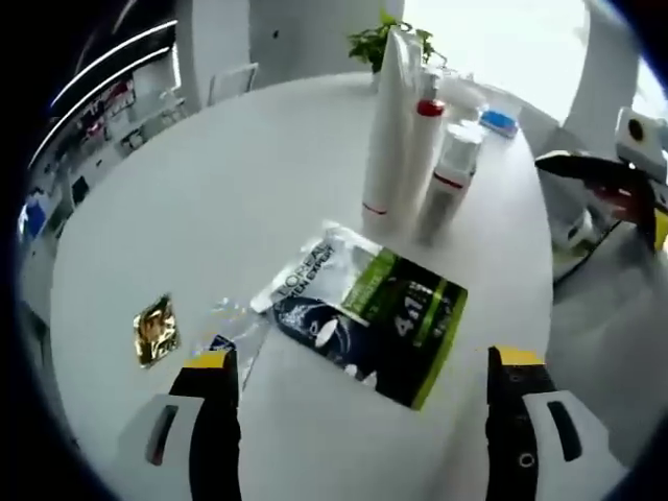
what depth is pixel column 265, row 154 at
324 millimetres
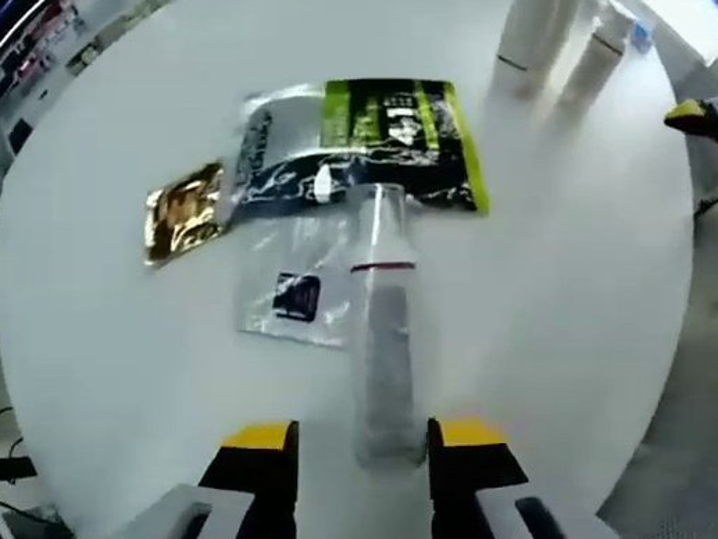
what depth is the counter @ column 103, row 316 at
147 millimetres
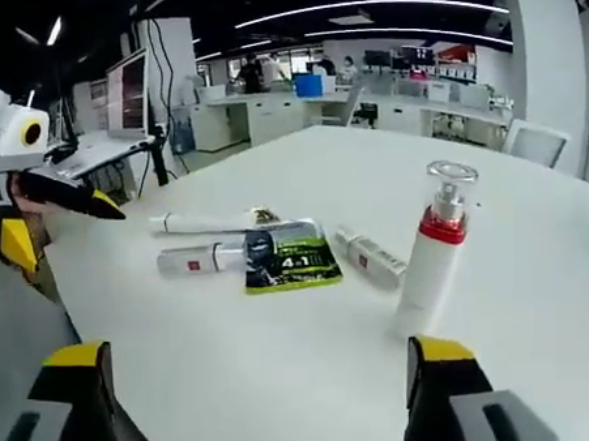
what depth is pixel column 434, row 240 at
184 millimetres
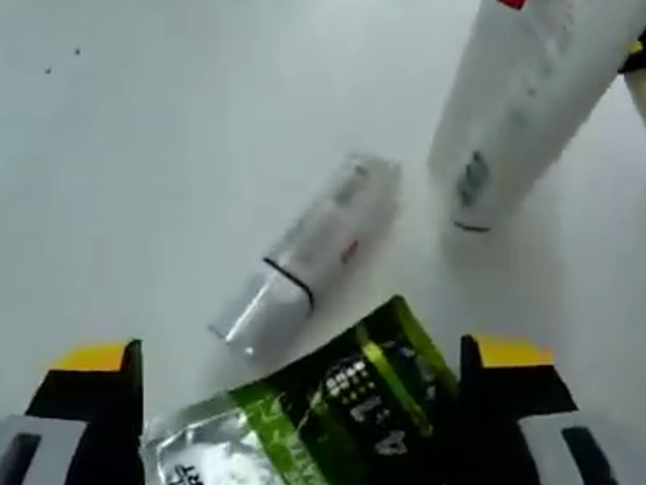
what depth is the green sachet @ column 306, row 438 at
152 millimetres
